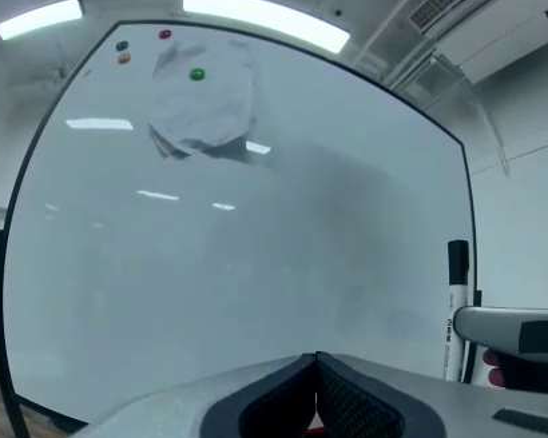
Please determine how far apart the whiteboard @ (235, 219) and the marker @ (459, 301) are. (in cm)
30.9
distance camera the marker @ (459, 301)
(in cm)
10.7
What distance separates pixel (373, 266) from the paper @ (202, 111)? (in cm)
44.2
